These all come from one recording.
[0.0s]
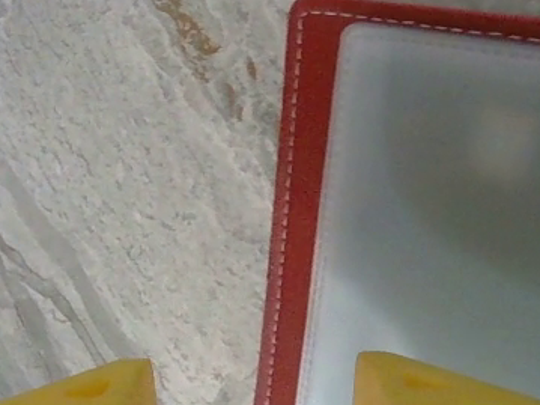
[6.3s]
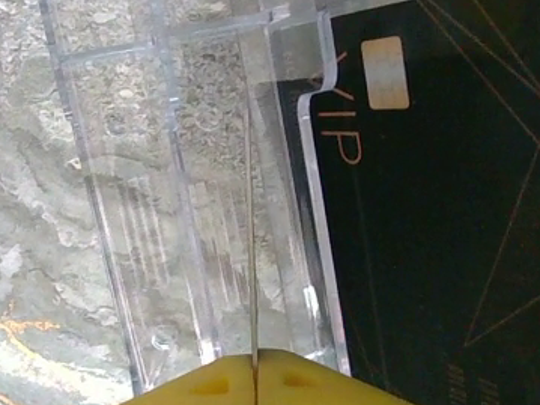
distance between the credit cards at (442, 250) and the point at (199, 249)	8.9 centimeters
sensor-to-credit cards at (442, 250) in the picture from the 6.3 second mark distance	9.1 centimeters
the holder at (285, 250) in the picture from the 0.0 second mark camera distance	12.9 centimeters
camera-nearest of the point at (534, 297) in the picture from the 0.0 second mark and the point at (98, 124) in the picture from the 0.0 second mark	the point at (534, 297) in the picture from the 0.0 second mark
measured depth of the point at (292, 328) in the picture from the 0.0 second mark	13.0 centimeters
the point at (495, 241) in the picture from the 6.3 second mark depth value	8.2 centimeters
